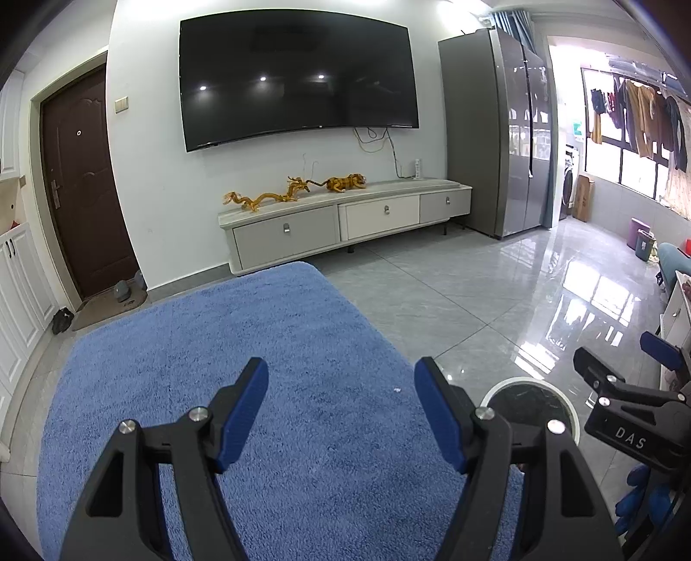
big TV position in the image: (298, 82)
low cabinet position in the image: (346, 220)
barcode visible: No.
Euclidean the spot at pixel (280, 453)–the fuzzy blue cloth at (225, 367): 6in.
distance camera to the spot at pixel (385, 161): 68in.
